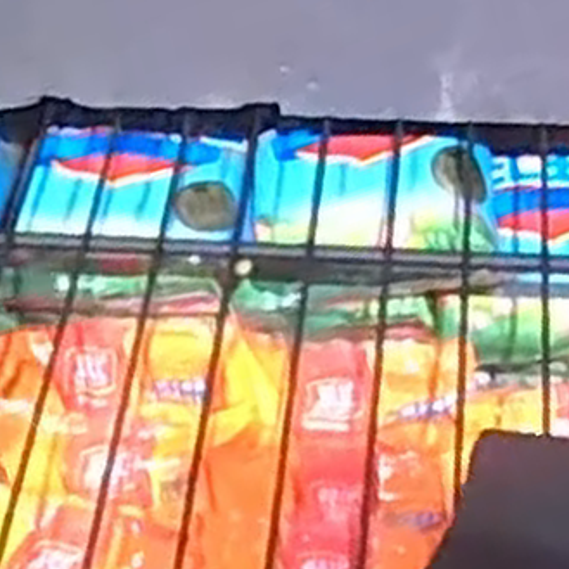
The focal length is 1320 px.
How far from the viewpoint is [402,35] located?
501 mm

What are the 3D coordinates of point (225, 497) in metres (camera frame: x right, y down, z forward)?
(-0.024, 0.086, 0.549)

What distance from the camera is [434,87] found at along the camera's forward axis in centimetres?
52.8

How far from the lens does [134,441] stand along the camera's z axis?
570 millimetres

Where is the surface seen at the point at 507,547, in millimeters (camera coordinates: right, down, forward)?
(42, 49, 247)

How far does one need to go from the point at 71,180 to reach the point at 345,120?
0.428 ft

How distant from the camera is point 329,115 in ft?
1.79

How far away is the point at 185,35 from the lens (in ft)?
1.69

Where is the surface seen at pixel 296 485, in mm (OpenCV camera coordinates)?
(5, 84, 563)

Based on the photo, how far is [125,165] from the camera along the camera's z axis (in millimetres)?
597

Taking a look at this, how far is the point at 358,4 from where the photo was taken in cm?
48.7

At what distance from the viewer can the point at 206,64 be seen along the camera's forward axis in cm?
52.8

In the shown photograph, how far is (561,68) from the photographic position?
20.02 inches

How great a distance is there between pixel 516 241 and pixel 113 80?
18.7cm

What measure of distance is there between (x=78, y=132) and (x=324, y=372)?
16.0cm
